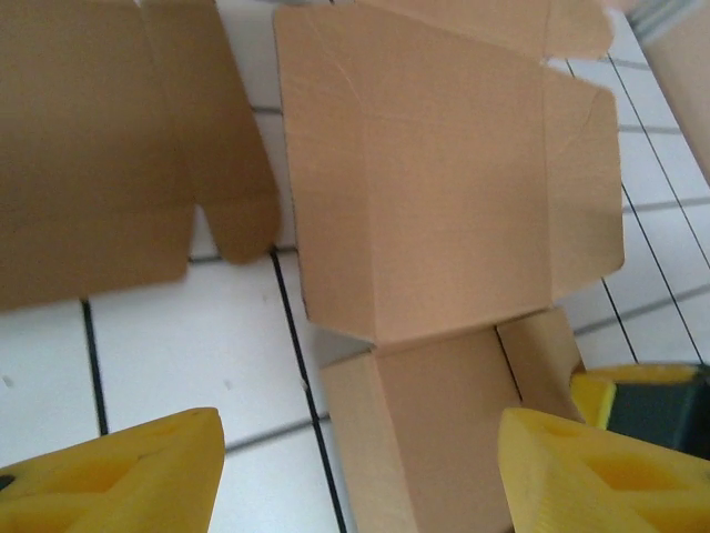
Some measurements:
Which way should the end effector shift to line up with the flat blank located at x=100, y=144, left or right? left
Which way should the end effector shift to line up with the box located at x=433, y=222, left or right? right
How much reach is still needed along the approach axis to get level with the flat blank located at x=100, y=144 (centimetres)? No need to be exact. 17cm
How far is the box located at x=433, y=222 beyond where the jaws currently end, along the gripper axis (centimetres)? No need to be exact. 13cm
